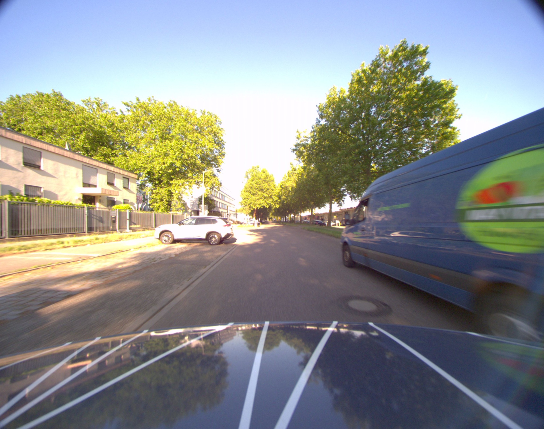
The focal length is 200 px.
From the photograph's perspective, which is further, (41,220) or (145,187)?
(145,187)

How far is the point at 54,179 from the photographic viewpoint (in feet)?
53.5

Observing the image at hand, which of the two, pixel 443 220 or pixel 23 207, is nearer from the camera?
pixel 443 220

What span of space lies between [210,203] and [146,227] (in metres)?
22.8

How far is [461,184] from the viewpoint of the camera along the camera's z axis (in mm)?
2733

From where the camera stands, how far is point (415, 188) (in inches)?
141

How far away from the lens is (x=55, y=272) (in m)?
5.69

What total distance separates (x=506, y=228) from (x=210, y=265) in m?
7.13

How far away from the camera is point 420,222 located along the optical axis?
3317 millimetres

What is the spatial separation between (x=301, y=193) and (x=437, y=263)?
37814 millimetres

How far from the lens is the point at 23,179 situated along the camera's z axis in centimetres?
1415

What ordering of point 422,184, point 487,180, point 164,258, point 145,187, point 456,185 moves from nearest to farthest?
point 487,180, point 456,185, point 422,184, point 164,258, point 145,187

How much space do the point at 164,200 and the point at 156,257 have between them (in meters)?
26.1

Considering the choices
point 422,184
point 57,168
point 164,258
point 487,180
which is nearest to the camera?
point 487,180

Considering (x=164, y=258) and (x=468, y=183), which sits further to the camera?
(x=164, y=258)

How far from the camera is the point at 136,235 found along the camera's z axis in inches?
602

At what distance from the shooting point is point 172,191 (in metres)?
26.8

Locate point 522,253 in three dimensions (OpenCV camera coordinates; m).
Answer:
(2.37, 0.37, 1.97)

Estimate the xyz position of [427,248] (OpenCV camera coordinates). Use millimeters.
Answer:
(2322, 519, 3070)

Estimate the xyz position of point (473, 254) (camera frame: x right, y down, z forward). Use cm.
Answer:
(236, 48, 242)

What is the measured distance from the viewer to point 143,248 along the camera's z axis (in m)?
10.1

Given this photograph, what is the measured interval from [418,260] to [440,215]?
2.48 feet

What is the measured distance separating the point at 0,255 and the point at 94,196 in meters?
15.6
